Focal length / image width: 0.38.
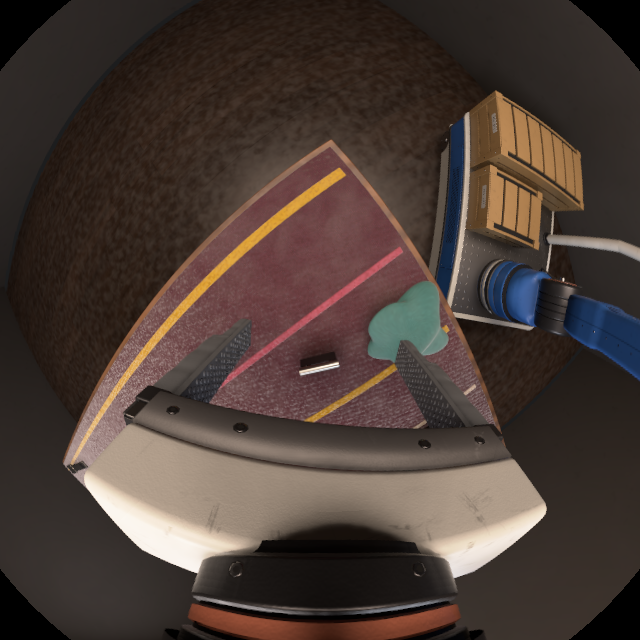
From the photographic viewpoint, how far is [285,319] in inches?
13.17

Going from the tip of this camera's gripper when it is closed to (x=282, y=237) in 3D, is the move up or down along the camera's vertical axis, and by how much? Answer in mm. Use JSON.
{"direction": "up", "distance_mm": 127}

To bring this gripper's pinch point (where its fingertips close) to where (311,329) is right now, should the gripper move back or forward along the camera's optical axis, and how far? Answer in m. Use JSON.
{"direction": "forward", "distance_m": 0.131}

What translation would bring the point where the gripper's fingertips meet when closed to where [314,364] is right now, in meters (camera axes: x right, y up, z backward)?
(-0.012, -0.041, -0.121)

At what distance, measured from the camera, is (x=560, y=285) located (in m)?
0.40

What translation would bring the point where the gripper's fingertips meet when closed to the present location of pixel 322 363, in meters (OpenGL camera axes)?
(-0.001, -0.039, -0.119)

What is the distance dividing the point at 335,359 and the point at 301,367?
48 mm

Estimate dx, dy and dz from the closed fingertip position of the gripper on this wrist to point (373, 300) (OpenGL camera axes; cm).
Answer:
(6.8, 4.6, -11.9)

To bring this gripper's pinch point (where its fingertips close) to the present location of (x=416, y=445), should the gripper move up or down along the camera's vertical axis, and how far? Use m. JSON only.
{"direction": "down", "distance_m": 0.020}

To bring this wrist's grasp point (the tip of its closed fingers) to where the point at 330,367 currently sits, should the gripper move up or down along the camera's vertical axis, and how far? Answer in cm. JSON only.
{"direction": "down", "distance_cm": 4.4}

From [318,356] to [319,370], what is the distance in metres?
0.02

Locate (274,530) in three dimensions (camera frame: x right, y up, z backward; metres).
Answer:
(-0.009, -0.043, -0.036)

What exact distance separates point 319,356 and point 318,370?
0.02 m

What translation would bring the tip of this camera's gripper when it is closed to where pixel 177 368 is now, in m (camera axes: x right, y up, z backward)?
(-0.077, -0.005, 0.099)

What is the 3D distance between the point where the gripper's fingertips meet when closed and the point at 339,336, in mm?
136

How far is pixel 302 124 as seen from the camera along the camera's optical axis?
83.1 cm

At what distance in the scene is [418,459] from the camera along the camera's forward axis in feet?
0.20

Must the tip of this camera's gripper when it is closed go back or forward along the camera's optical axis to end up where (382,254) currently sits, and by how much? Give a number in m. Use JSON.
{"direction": "forward", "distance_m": 0.101}

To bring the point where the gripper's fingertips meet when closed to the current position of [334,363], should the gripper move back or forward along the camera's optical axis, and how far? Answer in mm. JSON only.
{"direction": "forward", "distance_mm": 115}

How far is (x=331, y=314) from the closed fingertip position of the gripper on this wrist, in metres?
0.13
